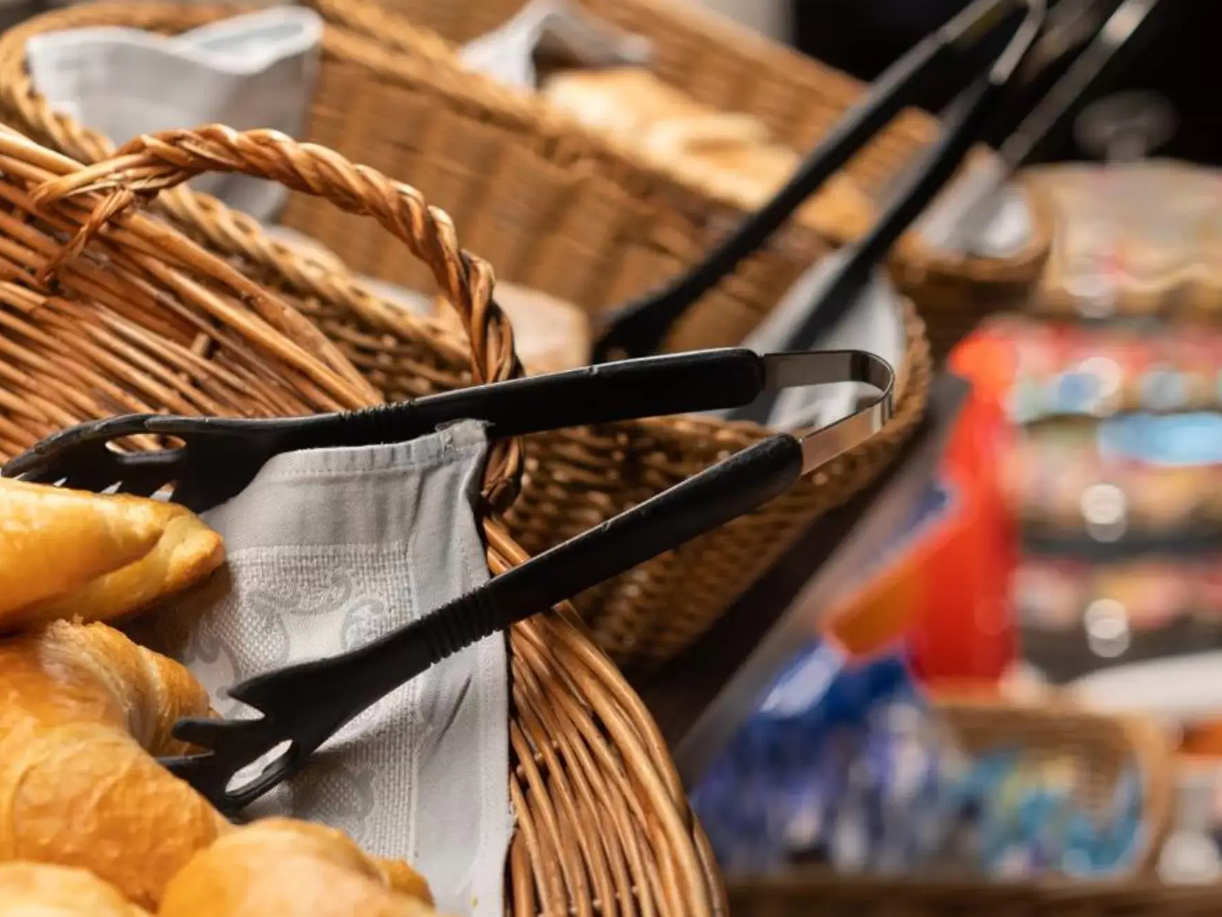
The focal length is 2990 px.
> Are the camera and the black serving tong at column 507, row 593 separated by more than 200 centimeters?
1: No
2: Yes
1: No
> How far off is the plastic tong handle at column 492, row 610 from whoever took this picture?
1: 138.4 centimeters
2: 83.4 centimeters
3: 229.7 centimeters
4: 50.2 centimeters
2: 83.4 centimeters
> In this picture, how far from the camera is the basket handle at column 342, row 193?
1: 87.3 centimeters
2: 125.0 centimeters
1: 87.3 centimeters
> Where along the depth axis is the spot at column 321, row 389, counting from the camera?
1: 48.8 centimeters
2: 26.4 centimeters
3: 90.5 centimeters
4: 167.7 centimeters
3: 90.5 centimeters
